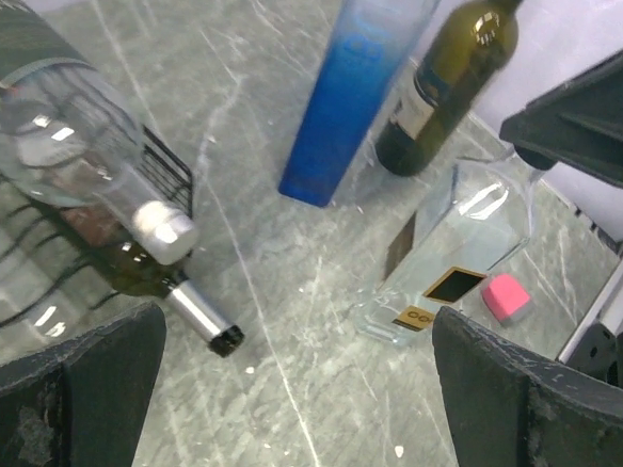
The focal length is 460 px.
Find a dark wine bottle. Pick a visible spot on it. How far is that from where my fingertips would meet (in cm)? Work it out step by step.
Where the fingertips would meet: pixel (296, 313), depth ≈ 14.9 cm
Dark wine bottle: pixel (139, 277), depth ≈ 37.6 cm
Forward = object depth - fingertip depth = 37.6 - 14.9 = 22.7 cm
Right of the fingertips ≈ -13.8 cm
Down from the fingertips ≈ -0.2 cm
Straight-line distance = √(forward² + right² + down²) = √(22.7² + (-13.8)² + (-0.2)²) = 26.6 cm
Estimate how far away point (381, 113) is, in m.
0.623
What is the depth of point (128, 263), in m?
0.374
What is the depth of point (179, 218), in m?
0.290
